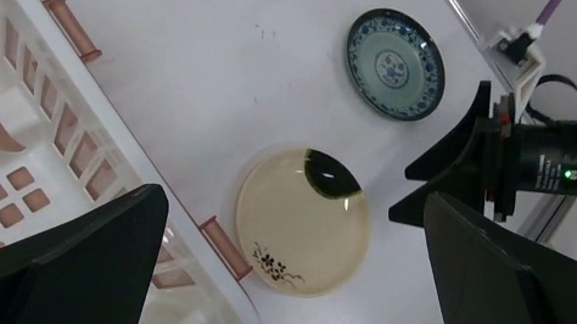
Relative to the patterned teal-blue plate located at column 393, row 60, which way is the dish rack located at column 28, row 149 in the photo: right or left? left
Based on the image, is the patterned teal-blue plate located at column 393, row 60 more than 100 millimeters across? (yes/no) yes
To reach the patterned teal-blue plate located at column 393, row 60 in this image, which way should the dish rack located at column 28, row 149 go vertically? up
